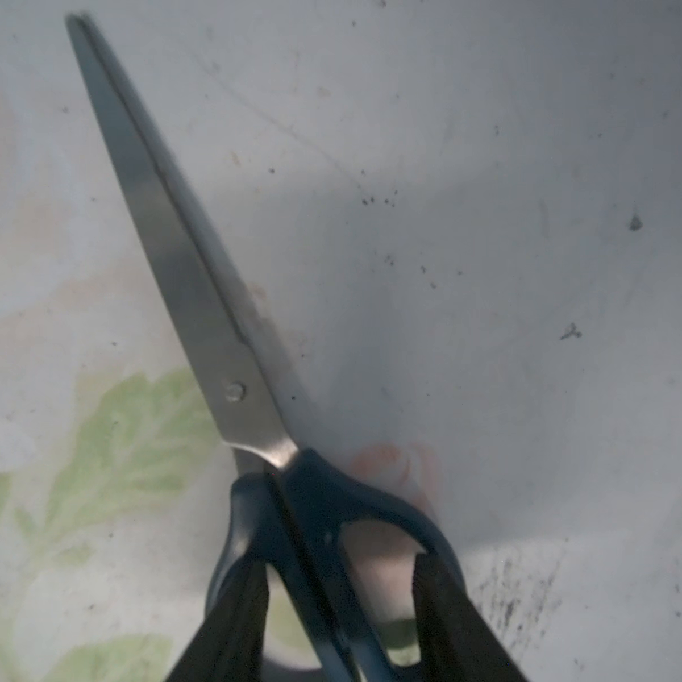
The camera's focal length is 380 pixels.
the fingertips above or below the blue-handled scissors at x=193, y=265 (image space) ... Below
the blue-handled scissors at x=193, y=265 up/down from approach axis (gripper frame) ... Up by 6.5 cm
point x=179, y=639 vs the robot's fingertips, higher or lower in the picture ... Lower
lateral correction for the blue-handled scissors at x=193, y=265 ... Left
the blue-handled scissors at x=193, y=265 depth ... 9.2 cm
